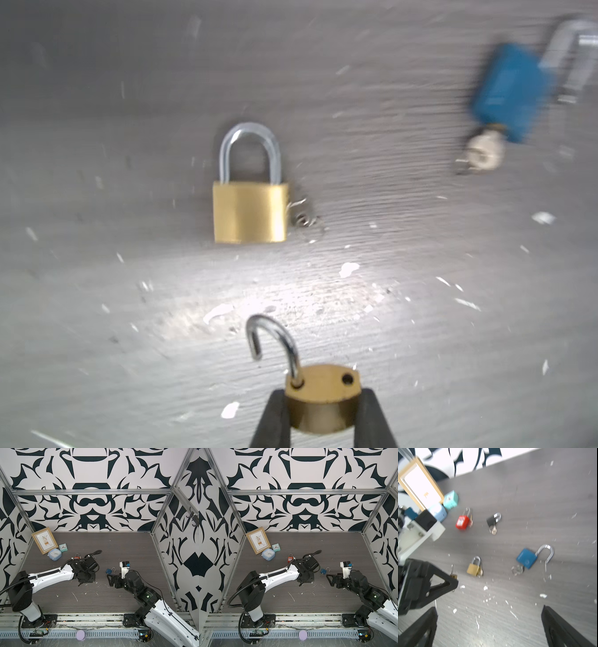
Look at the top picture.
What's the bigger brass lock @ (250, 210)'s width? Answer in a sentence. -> The bigger brass lock @ (250, 210) is approximately 3 cm in width.
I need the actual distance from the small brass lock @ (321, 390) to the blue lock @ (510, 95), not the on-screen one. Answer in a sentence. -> The blue lock @ (510, 95) lies at a distance from the small brass lock @ (321, 390) of about 16 cm.
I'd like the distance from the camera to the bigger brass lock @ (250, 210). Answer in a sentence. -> From the lens, the bigger brass lock @ (250, 210) is about 14 cm away.
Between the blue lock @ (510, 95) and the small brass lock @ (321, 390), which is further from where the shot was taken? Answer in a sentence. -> Of the pair the small brass lock @ (321, 390) and the blue lock @ (510, 95), the one farther out is the blue lock.
